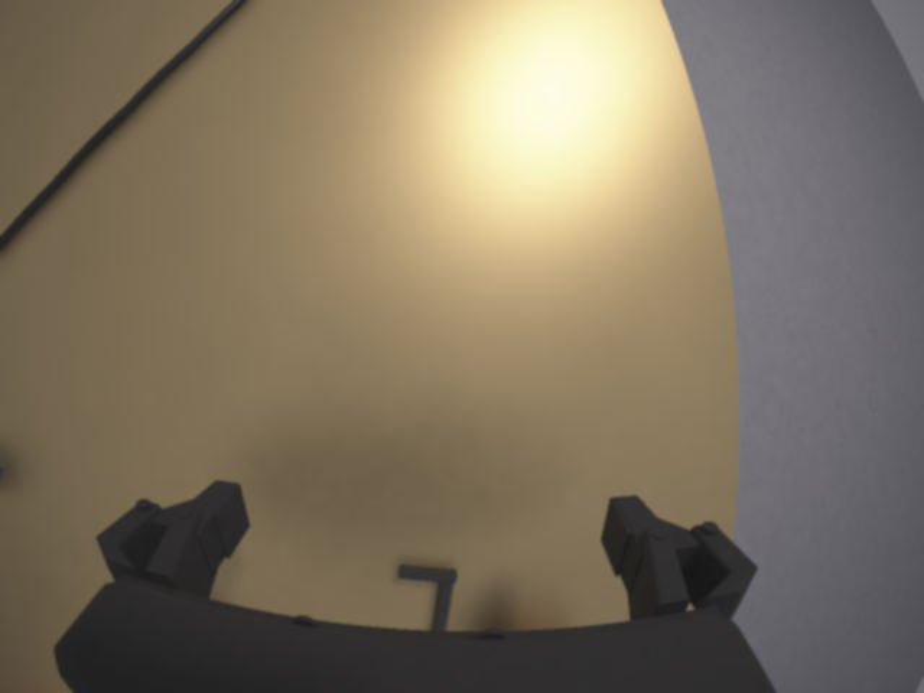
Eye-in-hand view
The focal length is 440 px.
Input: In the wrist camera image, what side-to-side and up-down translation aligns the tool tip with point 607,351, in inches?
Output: 2.8 to the right and 1.2 up
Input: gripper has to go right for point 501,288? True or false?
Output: true
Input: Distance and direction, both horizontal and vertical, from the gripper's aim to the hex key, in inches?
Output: 0.2 to the right and 2.1 down
